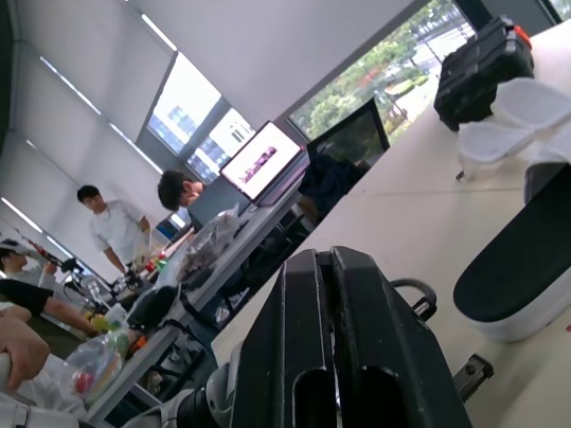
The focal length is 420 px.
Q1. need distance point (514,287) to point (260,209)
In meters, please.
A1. approximately 1.478m

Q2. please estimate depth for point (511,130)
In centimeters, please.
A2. approximately 42.0cm

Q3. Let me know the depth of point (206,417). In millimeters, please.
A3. approximately 317mm

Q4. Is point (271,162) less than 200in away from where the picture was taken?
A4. yes

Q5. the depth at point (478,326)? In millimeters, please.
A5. approximately 273mm

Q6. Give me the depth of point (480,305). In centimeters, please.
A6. approximately 28.0cm

